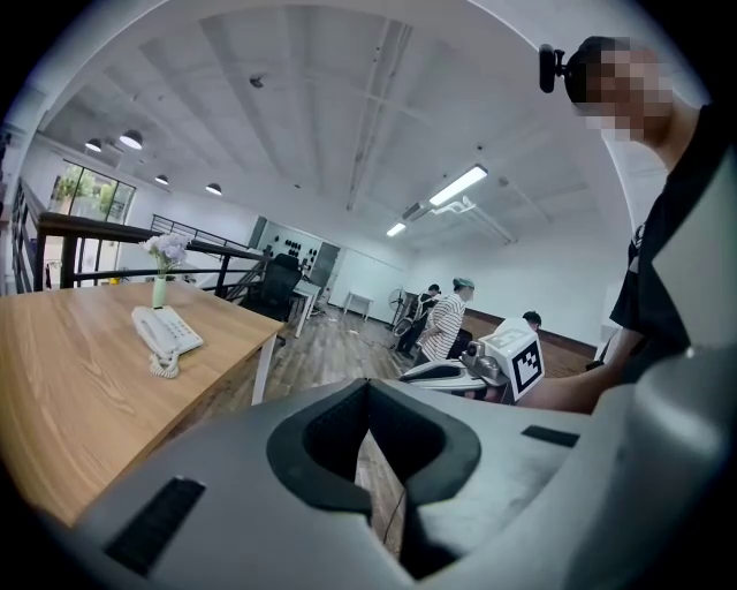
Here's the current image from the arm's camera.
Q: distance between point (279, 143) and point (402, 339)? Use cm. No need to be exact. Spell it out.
Five hundred thirty-three centimetres.

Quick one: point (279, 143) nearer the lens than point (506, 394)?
No.

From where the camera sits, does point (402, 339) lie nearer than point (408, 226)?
Yes.

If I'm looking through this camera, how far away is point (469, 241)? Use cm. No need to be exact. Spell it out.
Three hundred fifty-four centimetres.

